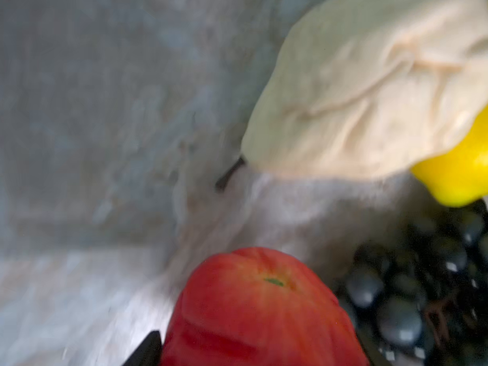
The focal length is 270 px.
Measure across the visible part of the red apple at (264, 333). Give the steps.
True size ≈ 5.1 cm
Opposite edges: (166, 333), (355, 333)
Apparent size = 355 - 166 = 189 px
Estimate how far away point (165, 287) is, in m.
0.13
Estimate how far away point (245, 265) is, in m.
0.08
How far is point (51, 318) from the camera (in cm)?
11.6
